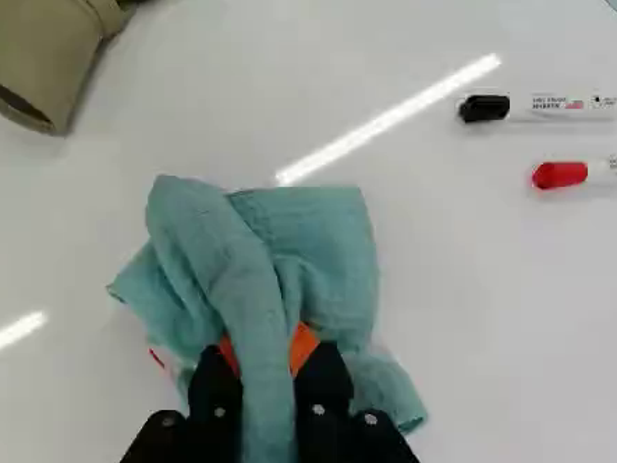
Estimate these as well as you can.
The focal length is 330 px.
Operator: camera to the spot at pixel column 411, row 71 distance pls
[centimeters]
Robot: 28.0
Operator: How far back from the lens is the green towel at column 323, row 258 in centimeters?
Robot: 15.8
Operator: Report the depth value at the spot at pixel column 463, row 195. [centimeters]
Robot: 25.1
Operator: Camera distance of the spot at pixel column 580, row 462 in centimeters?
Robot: 20.3
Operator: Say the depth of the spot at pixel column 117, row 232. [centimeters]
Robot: 21.6
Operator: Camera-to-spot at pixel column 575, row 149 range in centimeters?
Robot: 27.2
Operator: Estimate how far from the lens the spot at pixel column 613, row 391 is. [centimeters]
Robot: 21.9
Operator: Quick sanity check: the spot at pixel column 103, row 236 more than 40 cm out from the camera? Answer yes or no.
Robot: No.
